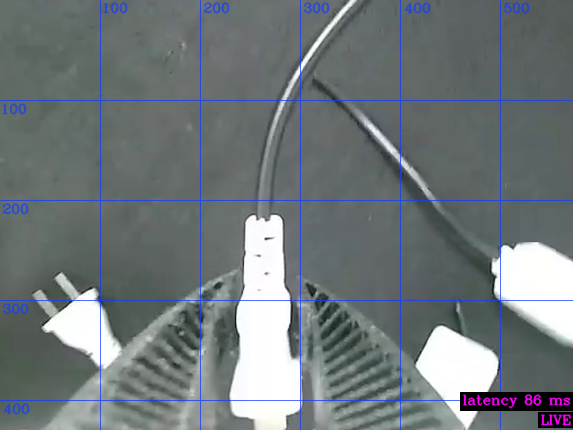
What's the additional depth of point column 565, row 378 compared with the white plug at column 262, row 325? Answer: 14.0 centimeters
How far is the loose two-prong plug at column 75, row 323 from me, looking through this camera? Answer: 23.9 centimeters
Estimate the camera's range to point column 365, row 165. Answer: 26.3 centimeters
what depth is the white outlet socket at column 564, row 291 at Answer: 23.8 centimeters
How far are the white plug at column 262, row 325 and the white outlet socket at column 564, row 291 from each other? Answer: 18.1 centimeters
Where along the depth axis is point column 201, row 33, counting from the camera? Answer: 26.4 centimeters
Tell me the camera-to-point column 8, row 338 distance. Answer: 24.8 centimeters
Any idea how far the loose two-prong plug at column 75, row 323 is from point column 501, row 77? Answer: 24.5 centimeters
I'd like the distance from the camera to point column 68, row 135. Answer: 25.7 centimeters
